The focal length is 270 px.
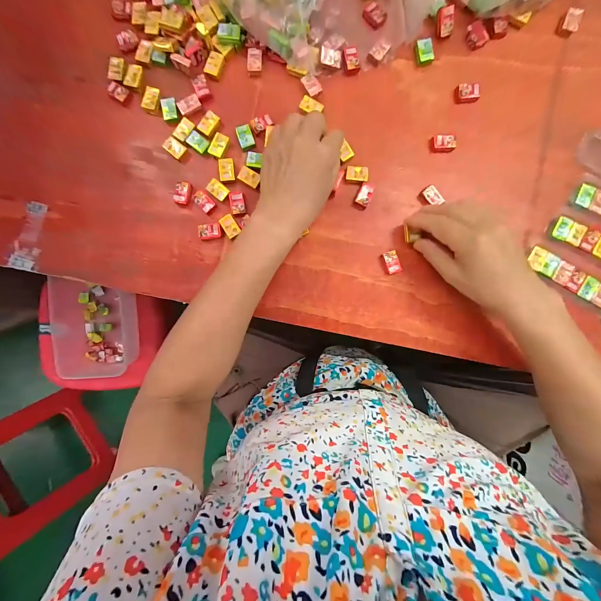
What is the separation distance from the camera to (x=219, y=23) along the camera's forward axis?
0.300 m

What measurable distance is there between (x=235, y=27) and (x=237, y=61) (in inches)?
1.14

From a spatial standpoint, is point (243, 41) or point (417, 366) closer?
point (243, 41)

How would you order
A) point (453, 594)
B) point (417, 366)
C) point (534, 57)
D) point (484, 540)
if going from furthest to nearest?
point (417, 366), point (534, 57), point (484, 540), point (453, 594)

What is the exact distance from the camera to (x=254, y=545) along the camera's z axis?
0.471 feet

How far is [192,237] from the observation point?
32.2 centimetres

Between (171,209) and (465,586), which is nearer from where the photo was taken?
(465,586)

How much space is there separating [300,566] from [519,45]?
535 millimetres

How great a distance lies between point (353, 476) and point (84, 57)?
538 mm

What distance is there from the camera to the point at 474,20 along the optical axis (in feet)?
1.000

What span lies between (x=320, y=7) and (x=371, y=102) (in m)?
0.118

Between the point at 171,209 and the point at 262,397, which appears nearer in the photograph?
the point at 171,209

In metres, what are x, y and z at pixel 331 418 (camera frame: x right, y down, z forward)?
(0.029, 0.110, 0.249)

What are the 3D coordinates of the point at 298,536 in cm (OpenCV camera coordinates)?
(-0.1, 14.2, 16.0)

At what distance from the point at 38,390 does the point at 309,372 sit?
1362 mm

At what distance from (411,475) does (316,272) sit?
8.39 inches

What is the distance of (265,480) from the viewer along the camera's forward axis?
0.183 m

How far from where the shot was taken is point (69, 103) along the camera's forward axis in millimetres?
311

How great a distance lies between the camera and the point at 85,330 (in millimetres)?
614

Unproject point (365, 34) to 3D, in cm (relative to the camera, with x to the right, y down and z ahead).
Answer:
(7.7, -31.2, 31.3)

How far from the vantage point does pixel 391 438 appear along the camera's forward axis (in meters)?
0.236

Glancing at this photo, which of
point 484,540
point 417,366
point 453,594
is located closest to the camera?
point 453,594

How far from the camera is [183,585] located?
133 mm
